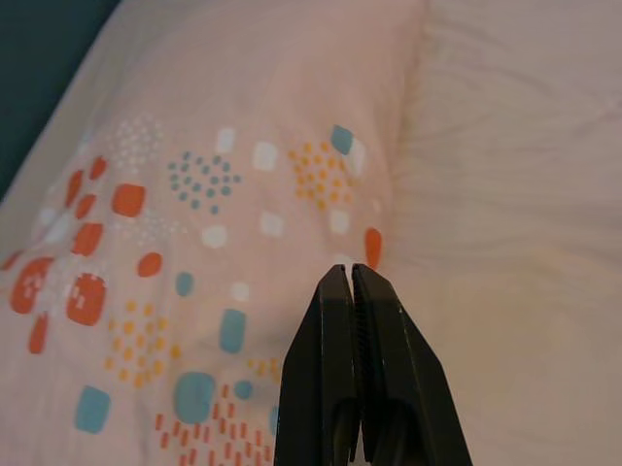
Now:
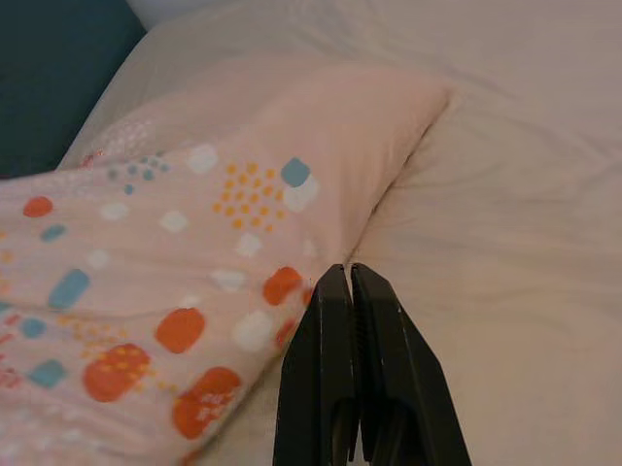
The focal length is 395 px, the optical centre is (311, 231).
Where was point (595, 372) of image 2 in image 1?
[576, 311]
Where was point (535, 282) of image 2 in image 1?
[521, 227]
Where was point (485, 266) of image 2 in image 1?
[471, 213]
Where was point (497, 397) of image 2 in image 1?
[480, 338]
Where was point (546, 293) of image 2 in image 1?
[532, 237]
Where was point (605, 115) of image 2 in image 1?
[598, 56]
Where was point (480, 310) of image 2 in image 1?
[466, 256]
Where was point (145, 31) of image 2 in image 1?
out of view
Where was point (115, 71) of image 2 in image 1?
[94, 31]
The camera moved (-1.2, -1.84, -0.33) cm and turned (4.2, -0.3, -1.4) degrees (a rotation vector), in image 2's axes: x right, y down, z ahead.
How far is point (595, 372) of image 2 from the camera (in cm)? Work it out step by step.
Match in image 1: (576, 311)
Lens distortion: small
Corrected for the turn = (576, 311) rotated by (-4.2, 0.3, 1.4) degrees = (582, 349)
Parallax in y = 349 − 372 = -23 px
Pixels from centre = 349 − 231 = 118 px
Depth = (focal length × move down − pixels from centre × move ahead) / parallax = (395 × (-1.84) − 118 × (-0.33)) / (-23) = (-726.8 − (-38.94)) / (-23) = -687.86 / (-23) = 29.9 cm
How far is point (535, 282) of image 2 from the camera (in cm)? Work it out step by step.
Match in image 1: (521, 227)
Lens distortion: small
Corrected for the turn = (521, 227) rotated by (-4.2, 0.3, 1.4) degrees = (524, 261)
Parallax in y = 261 − 282 = -21 px
Pixels from centre = 261 − 231 = 30 px
Depth = (focal length × move down − pixels from centre × move ahead) / parallax = (395 × (-1.84) − 30 × (-0.33)) / (-21) = (-726.8 − (-9.9)) / (-21) = -716.9 / (-21) = 34.1 cm
